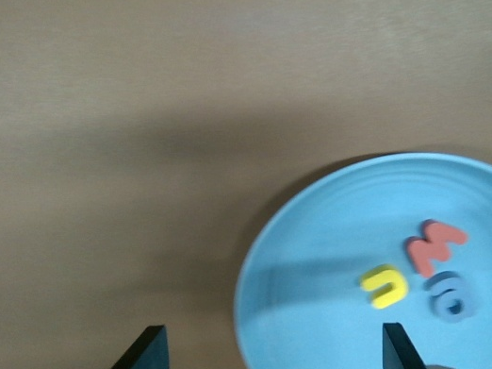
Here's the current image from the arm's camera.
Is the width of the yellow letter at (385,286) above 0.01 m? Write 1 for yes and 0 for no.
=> 1
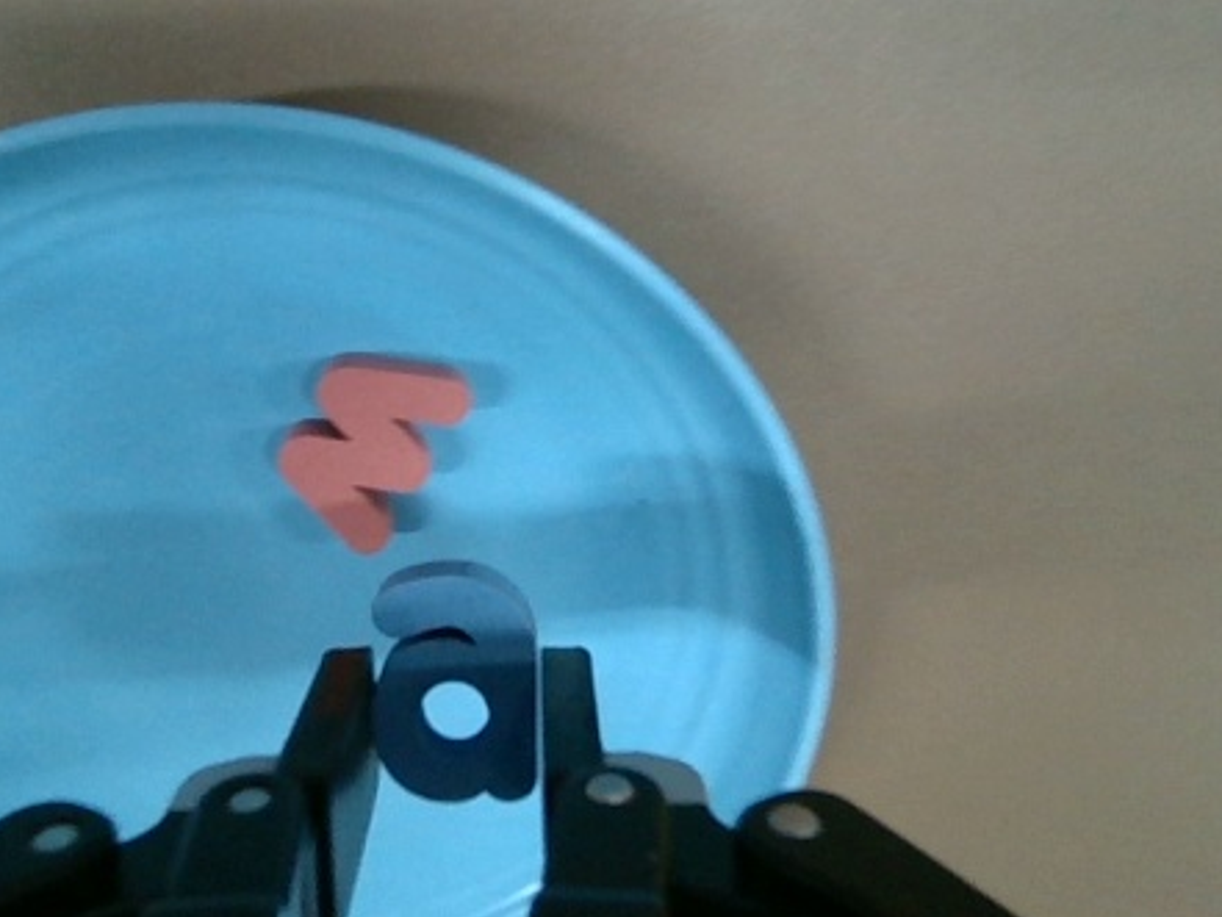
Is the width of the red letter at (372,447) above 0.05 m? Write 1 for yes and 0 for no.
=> 0
